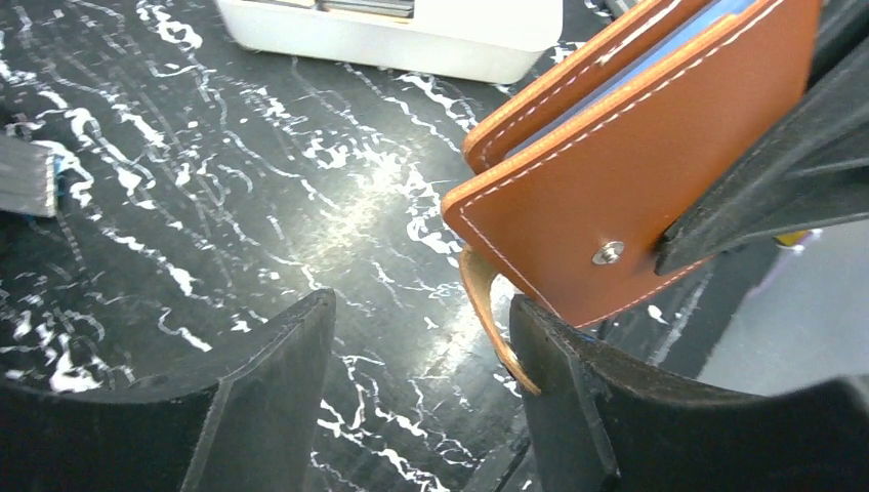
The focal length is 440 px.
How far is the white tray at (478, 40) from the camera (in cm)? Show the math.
Real span ≈ 32.6 cm
Opposite edges: (236, 42), (556, 42)
Span in pixels = 556 − 236 = 320 px
Depth = focal length × real span / span in pixels = 440 × 32.6 / 320 = 44.8 cm
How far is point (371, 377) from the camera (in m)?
0.441
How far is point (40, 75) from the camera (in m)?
0.420
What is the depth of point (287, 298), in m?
0.436
